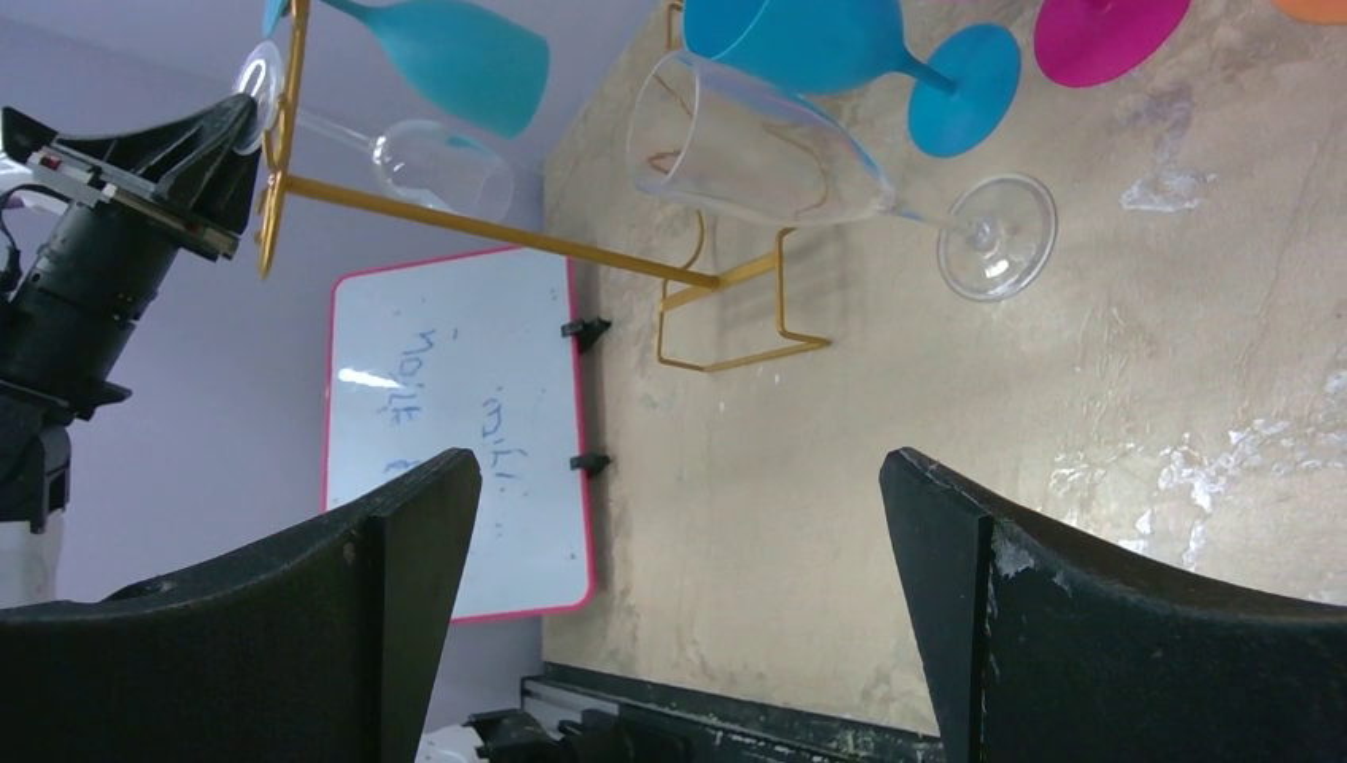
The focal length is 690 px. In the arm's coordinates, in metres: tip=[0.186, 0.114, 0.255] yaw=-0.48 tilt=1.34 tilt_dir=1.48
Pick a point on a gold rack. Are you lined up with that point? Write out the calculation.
Gold rack: pixel (288, 183)
Going straight down, the gripper lands at: (1200, 500)
Gap right in the picture ≈ -0.247 m
Gap up in the picture ≈ 0.163 m
Picture right, in the arm's axes = (cos(yaw), sin(yaw)) = (cos(-0.48), sin(-0.48)) = (0.887, -0.462)
Picture up, in the arm's axes = (-sin(yaw), cos(yaw)) = (0.462, 0.887)
Move = gap right × picture right + gap up × picture up = -0.247 × (0.887, -0.462) + 0.163 × (0.462, 0.887) = (-0.144, 0.259) m
Target = tip + move = (0.186, 0.114) + (-0.144, 0.259) = (0.042, 0.373) m
Length of the move = √((-0.144)² + 0.259²) = 0.296 m
Lined up (within 0.02 m)? 0.296 ≥ 0.02, so no
